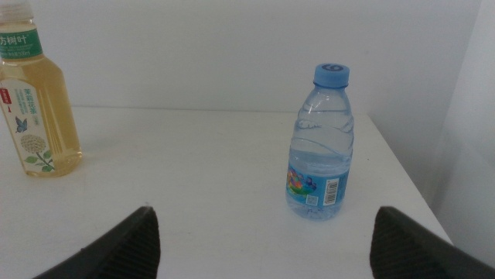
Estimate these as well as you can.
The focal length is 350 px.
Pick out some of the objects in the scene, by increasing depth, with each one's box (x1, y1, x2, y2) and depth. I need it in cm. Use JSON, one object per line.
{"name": "clear plastic water bottle", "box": [286, 64, 353, 220], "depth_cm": 34.0}
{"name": "yellow tea bottle", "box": [0, 0, 82, 177], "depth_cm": 39.7}

